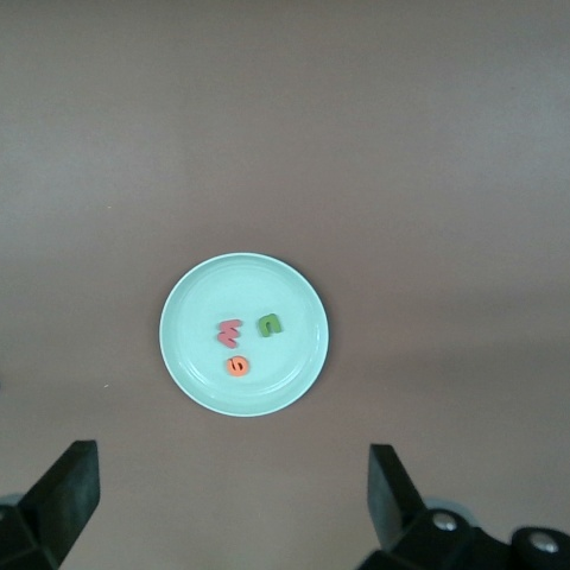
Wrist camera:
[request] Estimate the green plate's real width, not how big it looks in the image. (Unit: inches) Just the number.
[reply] 7.9
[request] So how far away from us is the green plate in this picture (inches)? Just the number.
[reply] 21.8
